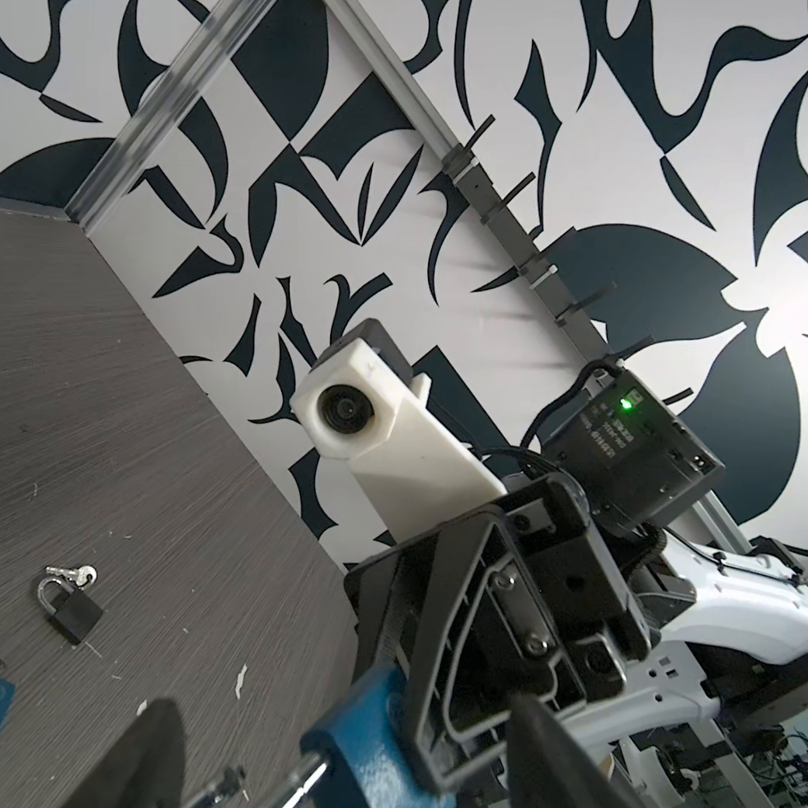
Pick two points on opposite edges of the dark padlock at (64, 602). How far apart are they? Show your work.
Physical size ≈ 5.3 cm
Endpoints: (41, 580), (91, 629)
Size in the image = sqrt((91 - 41)^2 + (629 - 580)^2) = 70 px
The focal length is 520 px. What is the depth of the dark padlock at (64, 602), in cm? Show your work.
Distance from the camera = focal length * physical size / size in the image = 520 * 5.3 / 70 = 39.4 cm
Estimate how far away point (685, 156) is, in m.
0.61
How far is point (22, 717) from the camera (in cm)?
33.9
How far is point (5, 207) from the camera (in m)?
0.65
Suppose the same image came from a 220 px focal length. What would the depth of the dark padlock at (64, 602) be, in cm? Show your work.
Distance from the camera = focal length * physical size / size in the image = 220 * 5.3 / 70 = 16.7 cm
